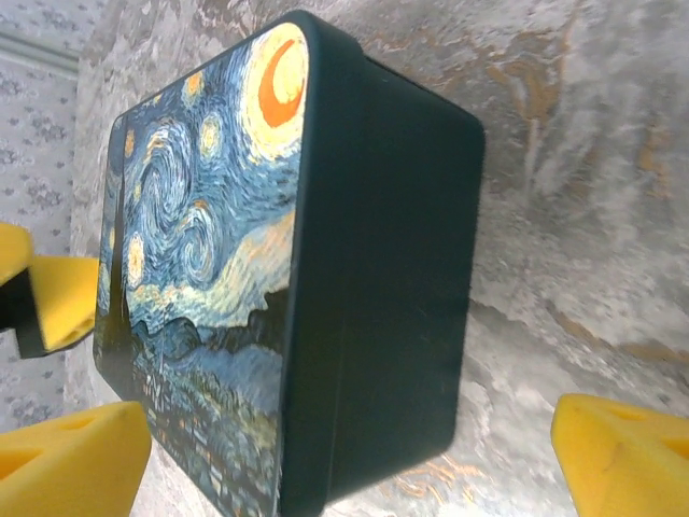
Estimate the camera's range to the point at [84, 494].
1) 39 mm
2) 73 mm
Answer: 2) 73 mm
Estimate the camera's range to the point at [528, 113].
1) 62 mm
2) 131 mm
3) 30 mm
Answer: 2) 131 mm
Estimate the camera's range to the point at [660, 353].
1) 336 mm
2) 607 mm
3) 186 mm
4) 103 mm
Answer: 4) 103 mm
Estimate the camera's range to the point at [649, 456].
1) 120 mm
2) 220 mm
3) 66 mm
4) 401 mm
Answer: 3) 66 mm
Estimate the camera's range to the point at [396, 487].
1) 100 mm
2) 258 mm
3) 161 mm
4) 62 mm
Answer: 3) 161 mm
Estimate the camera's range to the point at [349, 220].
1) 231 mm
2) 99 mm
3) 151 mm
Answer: 2) 99 mm
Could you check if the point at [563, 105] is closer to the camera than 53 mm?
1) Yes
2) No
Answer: 2) No
